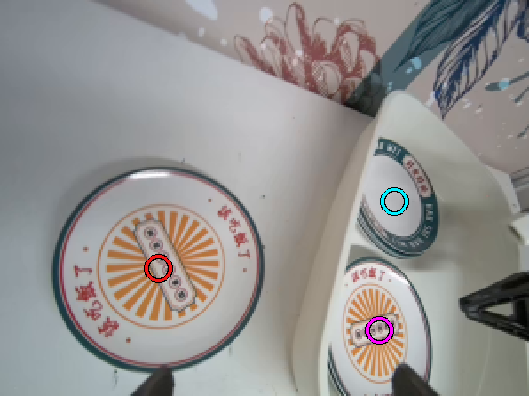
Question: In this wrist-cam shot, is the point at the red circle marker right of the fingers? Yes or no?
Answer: No

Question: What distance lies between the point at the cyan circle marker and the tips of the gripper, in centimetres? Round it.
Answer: 39 centimeters

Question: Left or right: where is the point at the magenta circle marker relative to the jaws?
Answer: Right

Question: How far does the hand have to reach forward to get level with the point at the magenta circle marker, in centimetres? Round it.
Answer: 19 centimeters

